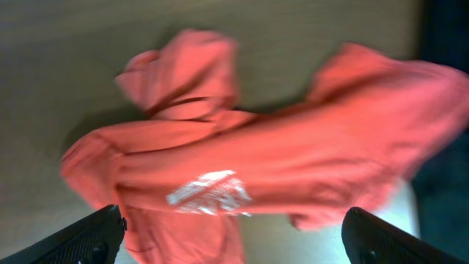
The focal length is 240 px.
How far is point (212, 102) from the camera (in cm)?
31.3
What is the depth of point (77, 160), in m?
0.337
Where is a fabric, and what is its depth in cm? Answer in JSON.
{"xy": [201, 165], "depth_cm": 32.8}
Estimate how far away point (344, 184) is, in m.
0.342
